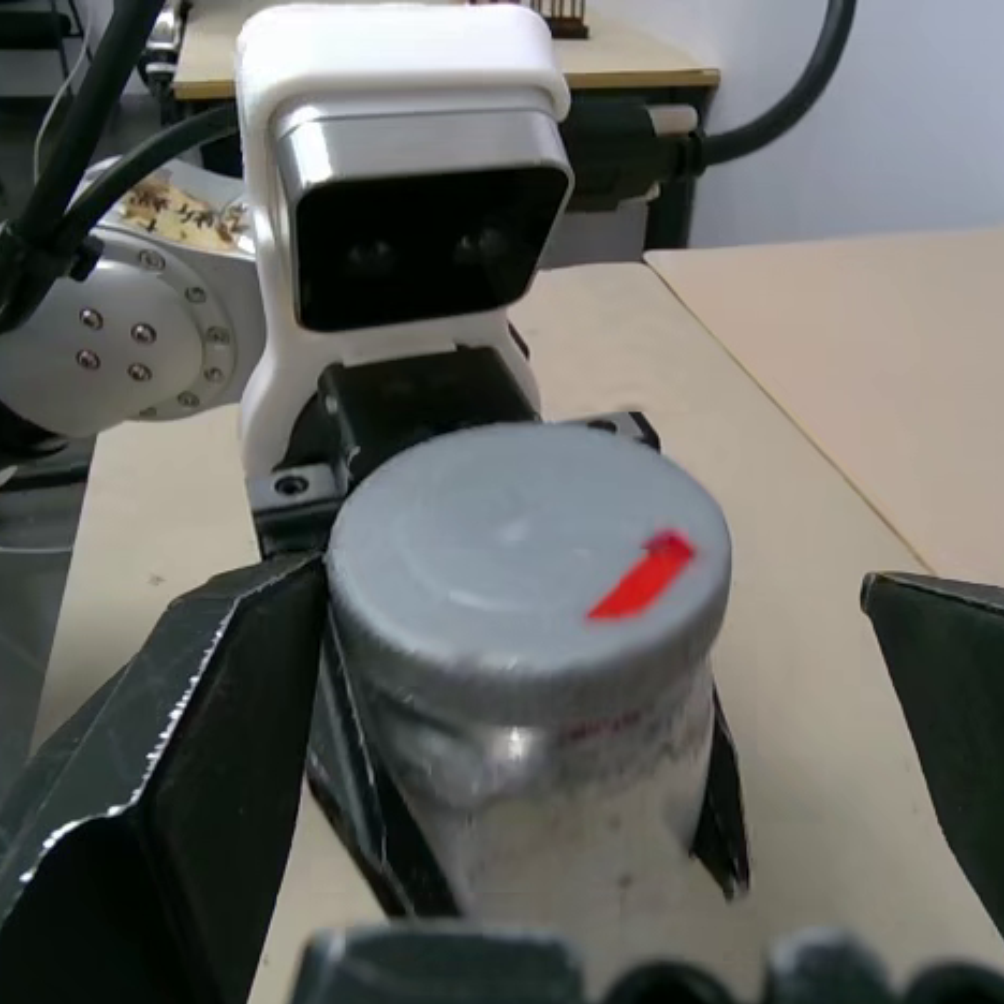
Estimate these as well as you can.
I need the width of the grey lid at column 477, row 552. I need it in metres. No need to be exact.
around 0.04m
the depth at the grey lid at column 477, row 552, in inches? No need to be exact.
around 4in
